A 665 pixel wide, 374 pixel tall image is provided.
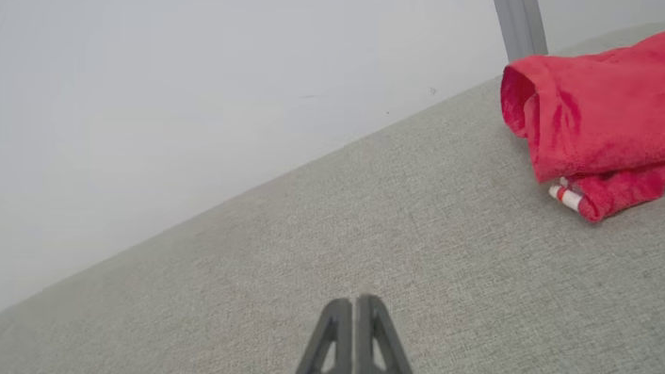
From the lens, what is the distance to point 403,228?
0.29 meters

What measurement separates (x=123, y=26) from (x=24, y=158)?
9.11 inches

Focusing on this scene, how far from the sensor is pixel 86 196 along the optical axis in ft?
2.16

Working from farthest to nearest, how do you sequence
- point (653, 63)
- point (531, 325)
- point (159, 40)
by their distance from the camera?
point (159, 40)
point (653, 63)
point (531, 325)

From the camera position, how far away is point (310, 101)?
0.62m

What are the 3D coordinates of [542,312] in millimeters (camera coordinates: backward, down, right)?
(-201, 56, 93)

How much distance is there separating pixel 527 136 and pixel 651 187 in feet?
0.23

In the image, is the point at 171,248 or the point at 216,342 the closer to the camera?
the point at 216,342

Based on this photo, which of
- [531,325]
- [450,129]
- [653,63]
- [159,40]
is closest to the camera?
[531,325]

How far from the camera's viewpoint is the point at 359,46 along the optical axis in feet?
1.95

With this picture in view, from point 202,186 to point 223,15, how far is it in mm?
227

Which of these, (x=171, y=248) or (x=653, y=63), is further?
(x=171, y=248)

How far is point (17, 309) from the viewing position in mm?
498

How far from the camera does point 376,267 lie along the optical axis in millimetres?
268

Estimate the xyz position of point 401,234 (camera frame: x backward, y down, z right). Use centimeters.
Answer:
(-28.4, 2.9, 4.3)

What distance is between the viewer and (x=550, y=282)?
0.694ft

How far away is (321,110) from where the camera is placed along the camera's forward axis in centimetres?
62.8

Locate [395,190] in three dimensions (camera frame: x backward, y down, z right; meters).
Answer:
(-0.330, 0.003, 0.045)

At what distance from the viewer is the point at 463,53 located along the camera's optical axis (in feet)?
1.98

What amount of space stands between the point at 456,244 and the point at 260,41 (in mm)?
421

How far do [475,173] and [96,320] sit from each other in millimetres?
311

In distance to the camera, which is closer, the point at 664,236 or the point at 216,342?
the point at 664,236

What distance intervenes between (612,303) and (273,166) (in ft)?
1.68
